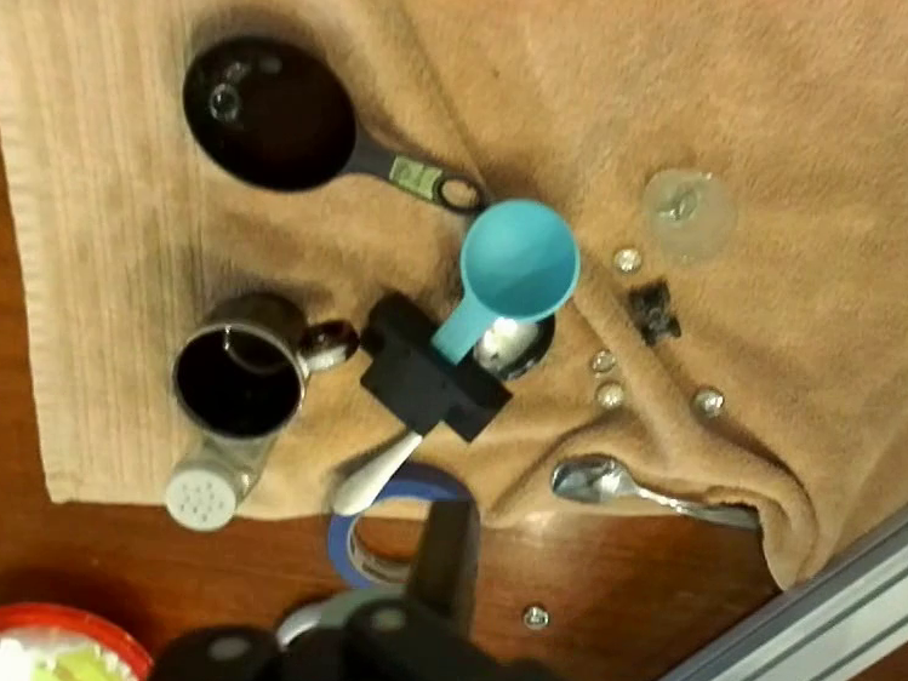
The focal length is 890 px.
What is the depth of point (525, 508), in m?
0.64
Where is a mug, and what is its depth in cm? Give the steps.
Position in the image: (224, 365)
Edge pixels: (164, 489), (297, 308)
Apparent span = sqrt((297 - 164)**2 + (489 - 308)**2) = 225 px
True span ~ 13.1 cm
Depth = focal length * true span / apparent span = 890 * 13.1 / 225 = 51.8 cm
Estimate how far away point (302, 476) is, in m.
0.61
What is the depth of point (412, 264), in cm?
56.5
